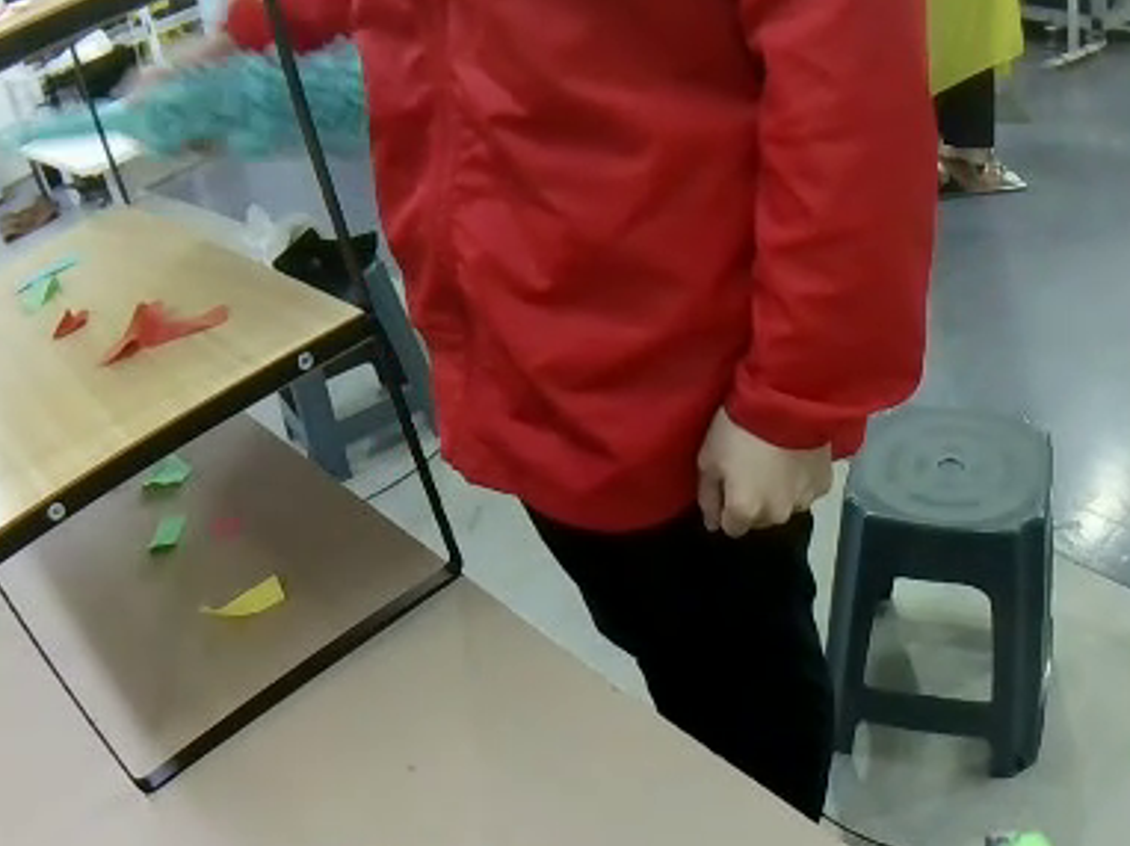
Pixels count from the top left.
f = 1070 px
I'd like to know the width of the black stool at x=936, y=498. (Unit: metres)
It's about 0.277 metres across.

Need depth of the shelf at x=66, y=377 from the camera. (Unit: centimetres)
48.3 centimetres from the camera.

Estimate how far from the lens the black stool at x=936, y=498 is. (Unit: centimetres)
About 128.0 centimetres from the camera.

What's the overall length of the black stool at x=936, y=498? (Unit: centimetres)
It comes to about 44.1 centimetres.

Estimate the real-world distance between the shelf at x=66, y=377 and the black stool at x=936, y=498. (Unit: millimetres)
About 1027 millimetres.

